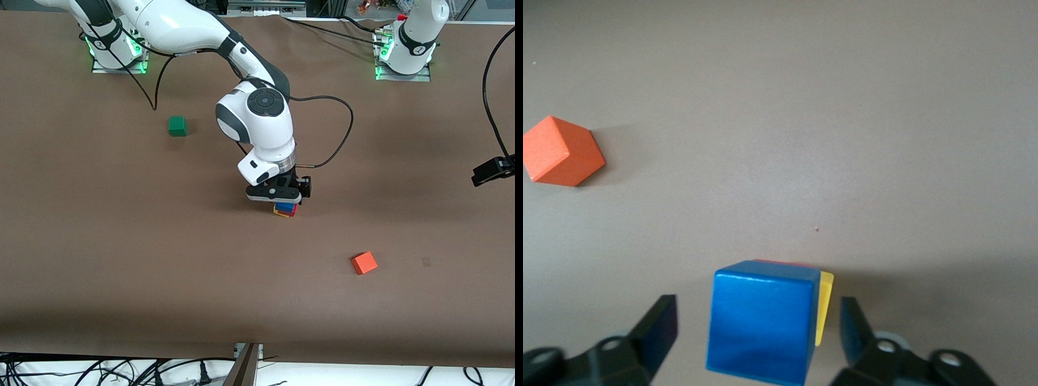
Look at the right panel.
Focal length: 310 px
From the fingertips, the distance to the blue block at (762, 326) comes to 1.2 cm.
